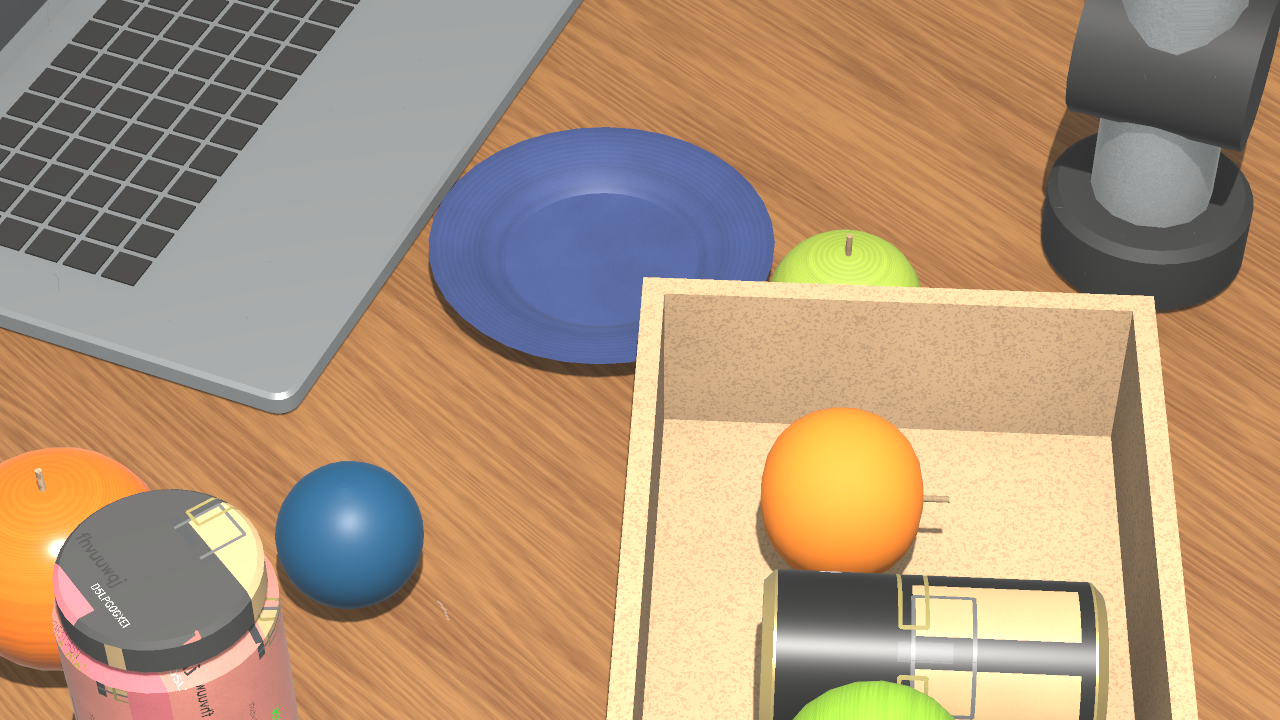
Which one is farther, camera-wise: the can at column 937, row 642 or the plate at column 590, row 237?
The plate is further.

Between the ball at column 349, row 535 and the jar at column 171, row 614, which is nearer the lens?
The jar, by the look of it.

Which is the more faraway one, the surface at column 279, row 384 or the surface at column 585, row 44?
It's the surface at column 585, row 44.

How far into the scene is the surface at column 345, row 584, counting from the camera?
Maybe 1022 mm.

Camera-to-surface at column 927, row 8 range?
1314 mm or so.

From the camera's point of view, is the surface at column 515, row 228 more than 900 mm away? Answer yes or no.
Yes

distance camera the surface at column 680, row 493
Depth: 1092 mm.

